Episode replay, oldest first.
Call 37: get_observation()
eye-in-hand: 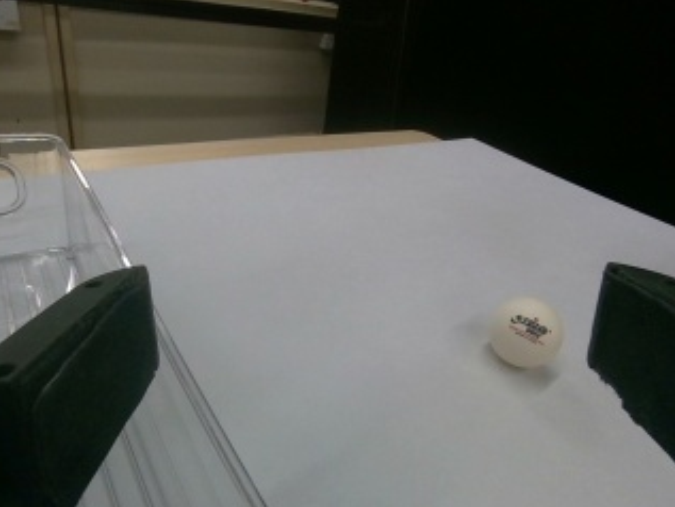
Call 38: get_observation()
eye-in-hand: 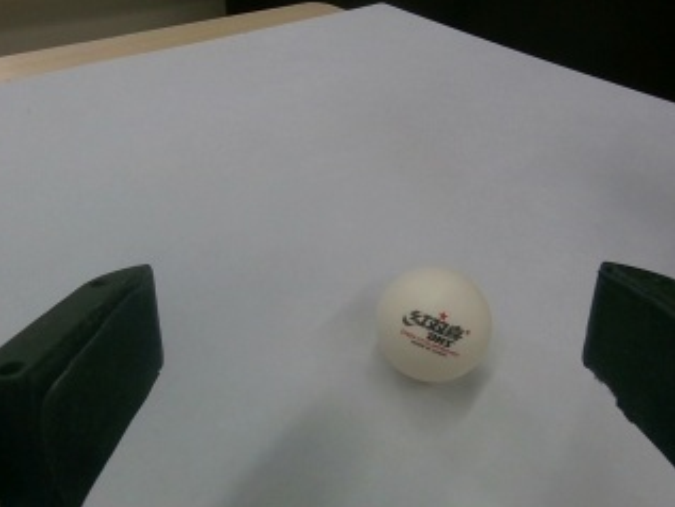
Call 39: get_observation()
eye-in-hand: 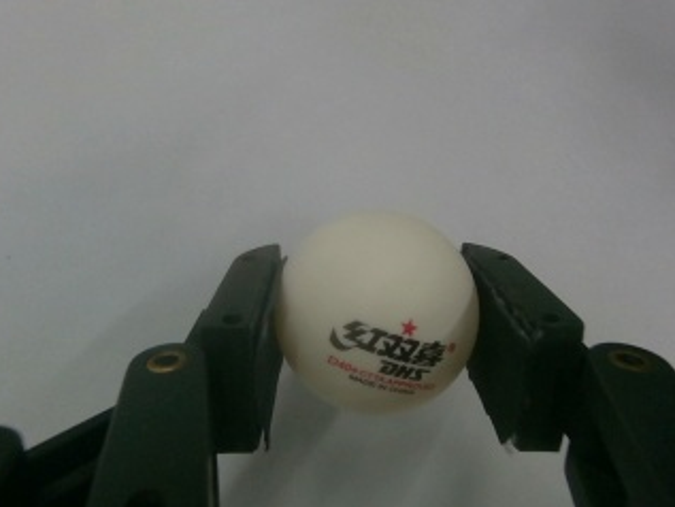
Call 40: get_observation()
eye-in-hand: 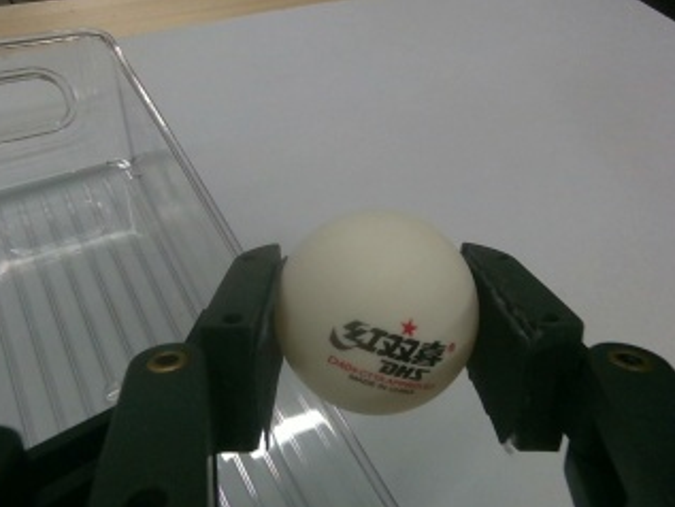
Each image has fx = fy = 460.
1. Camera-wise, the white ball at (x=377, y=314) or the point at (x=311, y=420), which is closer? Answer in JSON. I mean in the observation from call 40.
{"value": "white ball at (x=377, y=314)"}
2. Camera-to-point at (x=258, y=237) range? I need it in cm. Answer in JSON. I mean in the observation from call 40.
{"value_cm": 23.5}
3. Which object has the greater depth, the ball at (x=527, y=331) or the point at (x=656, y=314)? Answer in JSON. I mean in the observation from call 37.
{"value": "ball at (x=527, y=331)"}
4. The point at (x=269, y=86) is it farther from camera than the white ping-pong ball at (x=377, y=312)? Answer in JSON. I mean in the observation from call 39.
{"value": true}
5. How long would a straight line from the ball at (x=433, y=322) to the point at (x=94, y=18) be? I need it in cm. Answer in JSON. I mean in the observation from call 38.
{"value_cm": 159.0}
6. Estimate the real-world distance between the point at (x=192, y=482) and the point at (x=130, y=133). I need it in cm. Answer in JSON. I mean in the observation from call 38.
{"value_cm": 21.0}
